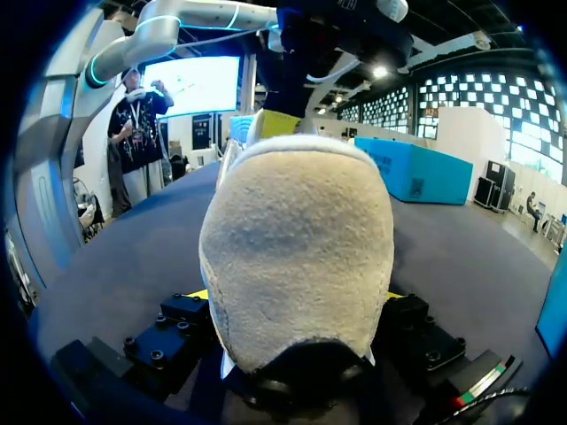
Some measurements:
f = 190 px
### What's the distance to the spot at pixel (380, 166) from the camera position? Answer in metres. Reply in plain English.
The camera sees the spot at pixel (380, 166) at a depth of 0.484 metres.

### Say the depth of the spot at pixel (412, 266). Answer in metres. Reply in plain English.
From where the picture was taken, the spot at pixel (412, 266) is about 0.184 metres away.

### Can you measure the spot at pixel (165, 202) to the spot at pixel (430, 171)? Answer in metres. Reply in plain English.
The real-world distance between the spot at pixel (165, 202) and the spot at pixel (430, 171) is approximately 0.627 metres.

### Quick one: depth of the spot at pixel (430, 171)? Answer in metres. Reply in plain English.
From where the picture was taken, the spot at pixel (430, 171) is about 0.362 metres away.

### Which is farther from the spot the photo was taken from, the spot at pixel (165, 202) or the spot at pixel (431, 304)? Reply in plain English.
Between the spot at pixel (165, 202) and the spot at pixel (431, 304), the object deeper in the scene is the spot at pixel (165, 202).

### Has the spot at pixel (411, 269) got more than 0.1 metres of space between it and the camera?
yes

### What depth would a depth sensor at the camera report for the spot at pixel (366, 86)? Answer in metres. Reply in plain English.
The distance from the camera to the spot at pixel (366, 86) is 5.494 metres.

